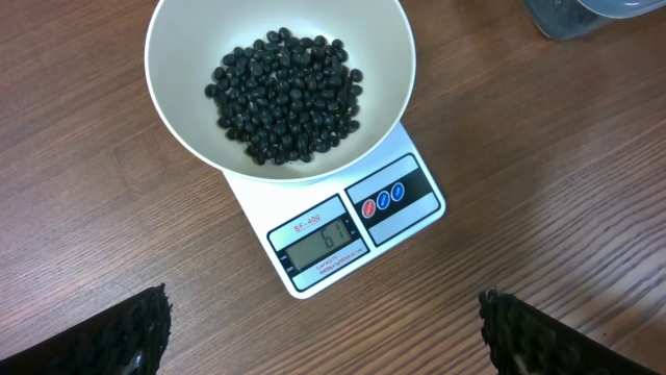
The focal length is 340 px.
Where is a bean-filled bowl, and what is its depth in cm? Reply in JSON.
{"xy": [241, 100], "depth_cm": 26.3}
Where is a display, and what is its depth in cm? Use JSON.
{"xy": [331, 238], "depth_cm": 27.9}
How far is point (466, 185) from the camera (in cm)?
31.4
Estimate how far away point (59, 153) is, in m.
0.29
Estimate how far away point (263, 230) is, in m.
0.27
